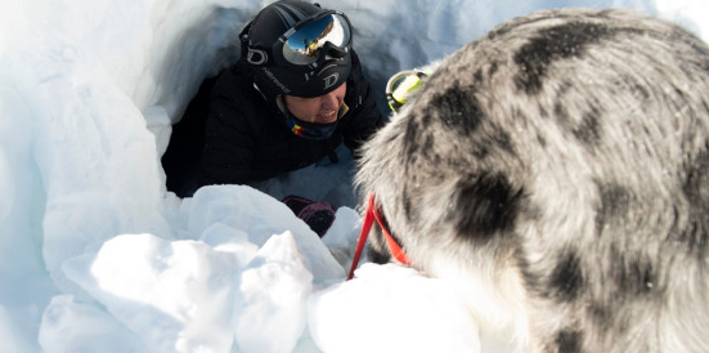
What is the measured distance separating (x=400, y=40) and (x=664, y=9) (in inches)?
55.2

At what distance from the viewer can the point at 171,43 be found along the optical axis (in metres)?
3.14

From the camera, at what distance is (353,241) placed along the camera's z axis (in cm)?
241

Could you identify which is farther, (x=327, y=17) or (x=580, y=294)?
(x=327, y=17)

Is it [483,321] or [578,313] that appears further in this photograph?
[483,321]

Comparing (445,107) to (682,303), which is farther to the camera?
(445,107)

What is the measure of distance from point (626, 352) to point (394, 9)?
283cm

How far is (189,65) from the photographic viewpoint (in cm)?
359

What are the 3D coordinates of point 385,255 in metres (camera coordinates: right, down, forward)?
(0.09, 0.23, 1.94)

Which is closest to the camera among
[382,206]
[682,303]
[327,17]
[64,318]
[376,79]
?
[682,303]

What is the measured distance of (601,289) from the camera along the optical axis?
127 cm

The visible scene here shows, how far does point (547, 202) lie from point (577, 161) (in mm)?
99

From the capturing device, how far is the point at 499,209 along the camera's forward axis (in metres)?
1.42

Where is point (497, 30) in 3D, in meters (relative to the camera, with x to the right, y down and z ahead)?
(0.34, -0.35, 1.62)

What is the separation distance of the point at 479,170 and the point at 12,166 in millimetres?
1304

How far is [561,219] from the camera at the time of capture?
4.30ft

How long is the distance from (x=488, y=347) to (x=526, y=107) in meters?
0.68

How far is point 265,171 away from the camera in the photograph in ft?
12.8

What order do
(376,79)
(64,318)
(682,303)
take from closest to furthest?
(682,303) → (64,318) → (376,79)

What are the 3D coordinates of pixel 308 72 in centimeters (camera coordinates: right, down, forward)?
(-23, -52, 332)

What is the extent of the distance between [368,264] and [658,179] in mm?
823

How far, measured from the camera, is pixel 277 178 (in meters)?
4.24

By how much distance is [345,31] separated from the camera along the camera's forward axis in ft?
11.0
